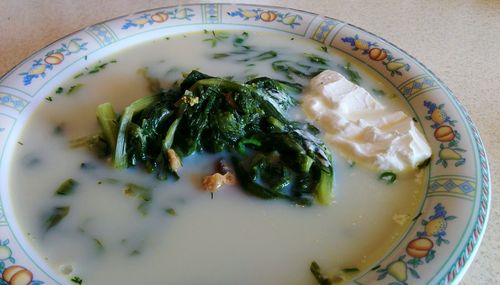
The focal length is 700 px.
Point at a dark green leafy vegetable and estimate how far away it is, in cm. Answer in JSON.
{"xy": [226, 131], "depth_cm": 30.8}
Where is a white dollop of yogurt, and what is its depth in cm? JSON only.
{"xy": [363, 125], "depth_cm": 31.1}
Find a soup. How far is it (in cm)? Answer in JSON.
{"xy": [181, 205], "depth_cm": 28.7}
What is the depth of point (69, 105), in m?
0.33
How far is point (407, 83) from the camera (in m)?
0.34
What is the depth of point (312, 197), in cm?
29.0
